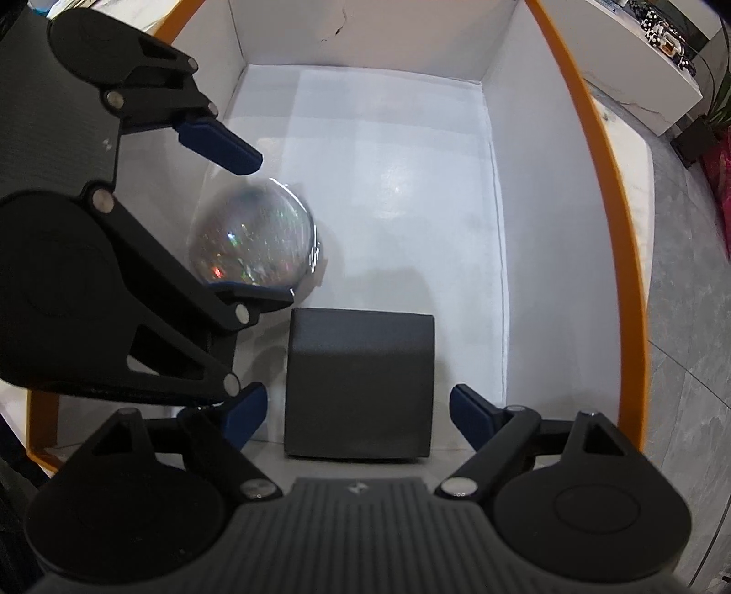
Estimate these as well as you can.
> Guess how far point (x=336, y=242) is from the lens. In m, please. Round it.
Roughly 0.21 metres
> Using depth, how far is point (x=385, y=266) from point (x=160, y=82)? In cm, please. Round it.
Roughly 16 centimetres
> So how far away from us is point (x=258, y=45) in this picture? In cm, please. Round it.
Roughly 21 centimetres
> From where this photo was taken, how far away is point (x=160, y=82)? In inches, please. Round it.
Roughly 4 inches
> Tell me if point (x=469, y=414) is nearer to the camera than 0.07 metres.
No
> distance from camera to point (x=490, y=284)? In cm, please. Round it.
Roughly 21 centimetres
